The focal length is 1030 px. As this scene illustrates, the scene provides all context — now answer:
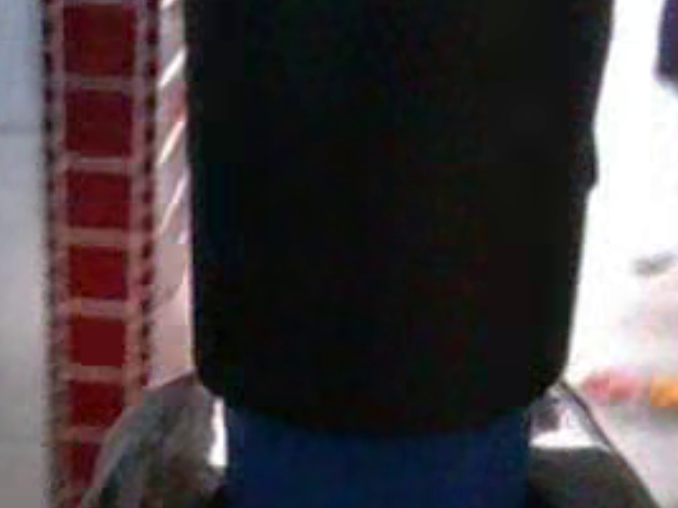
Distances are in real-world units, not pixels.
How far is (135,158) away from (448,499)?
0.549 m

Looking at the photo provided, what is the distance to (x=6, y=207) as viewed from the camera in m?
0.612

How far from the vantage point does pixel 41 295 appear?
633 millimetres

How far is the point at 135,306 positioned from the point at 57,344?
0.060m

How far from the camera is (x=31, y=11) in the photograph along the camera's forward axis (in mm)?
564

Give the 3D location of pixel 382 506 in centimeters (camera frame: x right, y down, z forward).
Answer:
(0.3, 1.5, 6.1)

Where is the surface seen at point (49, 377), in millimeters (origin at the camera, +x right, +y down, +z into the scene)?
(-188, 80, 653)

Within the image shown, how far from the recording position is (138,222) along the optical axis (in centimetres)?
60.8

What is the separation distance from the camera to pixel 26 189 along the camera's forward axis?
605 millimetres

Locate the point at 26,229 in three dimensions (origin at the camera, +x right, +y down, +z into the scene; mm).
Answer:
(-190, -15, 616)

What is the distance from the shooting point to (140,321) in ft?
2.082

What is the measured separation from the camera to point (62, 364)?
64.7 cm

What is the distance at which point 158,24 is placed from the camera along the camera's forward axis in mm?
564

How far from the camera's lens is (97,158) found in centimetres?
59.4
